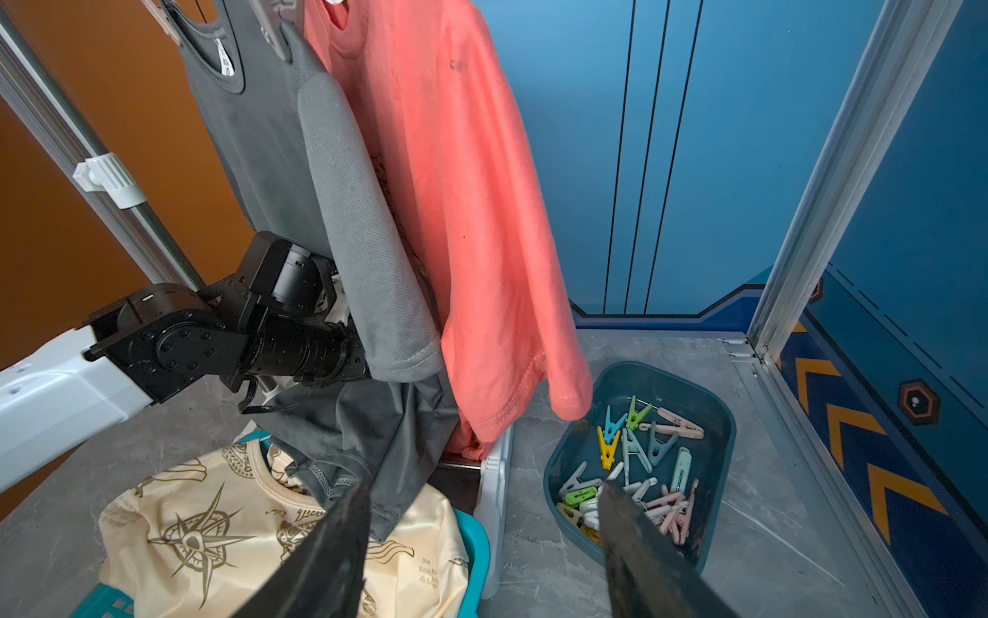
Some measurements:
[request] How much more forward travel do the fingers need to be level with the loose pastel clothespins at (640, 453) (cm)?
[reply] 26.7 centimeters
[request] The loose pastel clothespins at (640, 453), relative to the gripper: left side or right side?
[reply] right
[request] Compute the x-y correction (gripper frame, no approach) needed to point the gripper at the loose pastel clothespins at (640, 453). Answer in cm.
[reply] right 20.7 centimeters; down 28.7 centimeters
